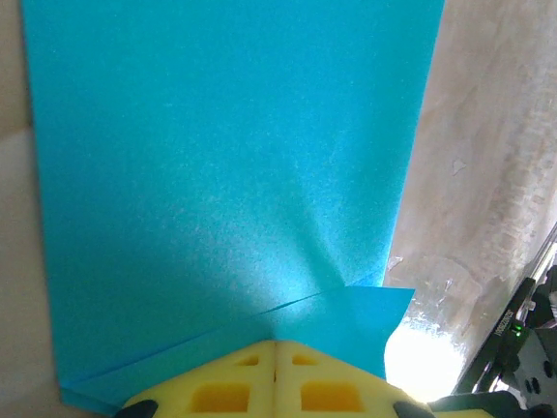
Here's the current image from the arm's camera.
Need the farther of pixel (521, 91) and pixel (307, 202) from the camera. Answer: Pixel (521, 91).
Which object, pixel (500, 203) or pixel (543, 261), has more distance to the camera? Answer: Pixel (543, 261).
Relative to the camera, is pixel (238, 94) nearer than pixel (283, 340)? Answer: Yes.
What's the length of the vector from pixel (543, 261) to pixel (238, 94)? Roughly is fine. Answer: 59cm.
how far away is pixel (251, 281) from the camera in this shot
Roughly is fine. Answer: 8cm.
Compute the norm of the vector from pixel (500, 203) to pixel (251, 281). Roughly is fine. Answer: 21cm.
